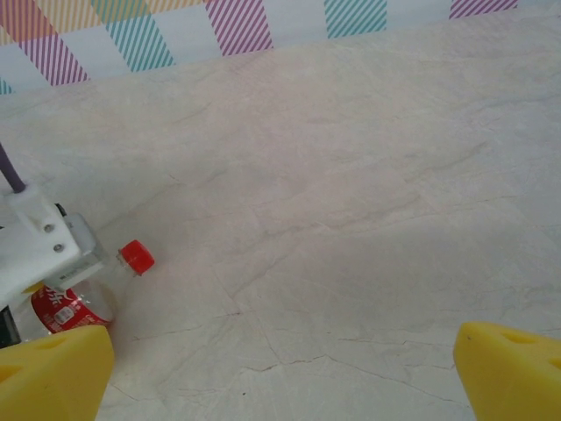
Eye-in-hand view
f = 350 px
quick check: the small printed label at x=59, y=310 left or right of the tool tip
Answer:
left
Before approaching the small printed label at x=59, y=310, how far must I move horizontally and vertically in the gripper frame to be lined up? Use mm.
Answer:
left by 168, down by 111
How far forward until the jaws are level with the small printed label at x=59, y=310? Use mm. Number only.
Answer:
132
